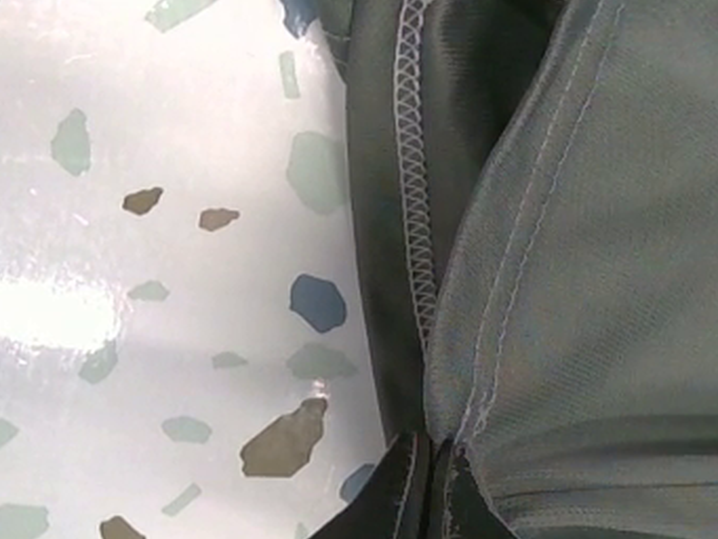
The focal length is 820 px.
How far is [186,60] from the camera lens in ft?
0.620

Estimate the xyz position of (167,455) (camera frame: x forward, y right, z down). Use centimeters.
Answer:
(20.5, -4.6, 4.5)

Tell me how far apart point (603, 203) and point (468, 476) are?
105 mm

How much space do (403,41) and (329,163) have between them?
0.035m

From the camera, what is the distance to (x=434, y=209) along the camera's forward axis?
0.612ft

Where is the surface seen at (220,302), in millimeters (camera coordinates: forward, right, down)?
(200, -32, 8)

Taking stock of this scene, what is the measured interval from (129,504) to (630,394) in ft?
0.424

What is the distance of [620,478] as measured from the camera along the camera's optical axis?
0.696ft

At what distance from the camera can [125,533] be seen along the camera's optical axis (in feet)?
0.678

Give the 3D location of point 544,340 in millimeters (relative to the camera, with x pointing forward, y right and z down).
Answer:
(200, 46, 18)

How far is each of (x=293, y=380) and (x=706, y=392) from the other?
11.1 cm

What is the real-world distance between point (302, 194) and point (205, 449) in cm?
6.7

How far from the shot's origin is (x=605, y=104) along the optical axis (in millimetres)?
195

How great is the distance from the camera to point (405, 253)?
0.619ft

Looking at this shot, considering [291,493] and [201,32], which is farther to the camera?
[291,493]

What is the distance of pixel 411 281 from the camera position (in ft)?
0.620

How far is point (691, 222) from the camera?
8.06 inches

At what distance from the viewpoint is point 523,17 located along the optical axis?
0.191 meters

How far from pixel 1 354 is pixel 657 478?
0.547 ft
